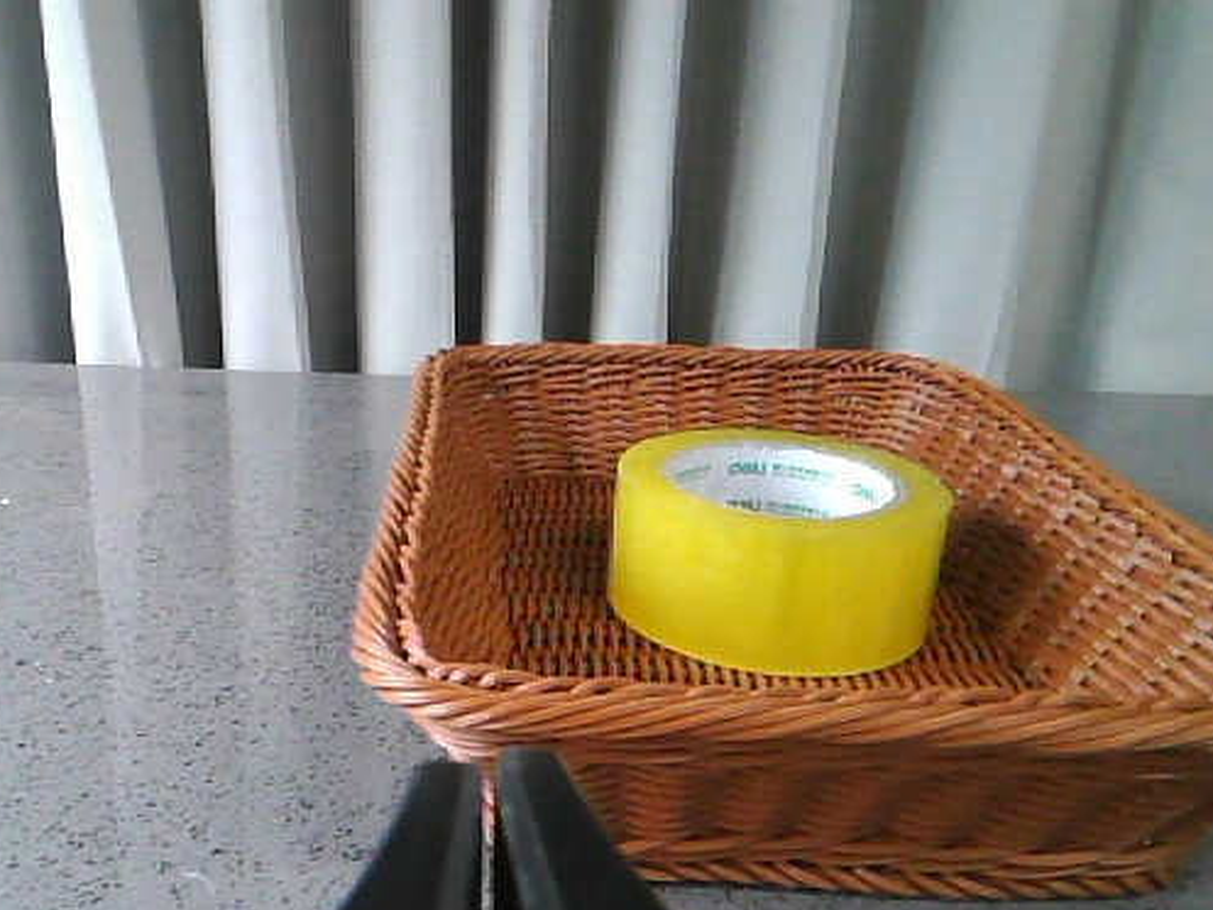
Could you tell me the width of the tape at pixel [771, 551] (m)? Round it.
Around 0.11 metres.
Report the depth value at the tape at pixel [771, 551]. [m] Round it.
Around 0.36 metres.
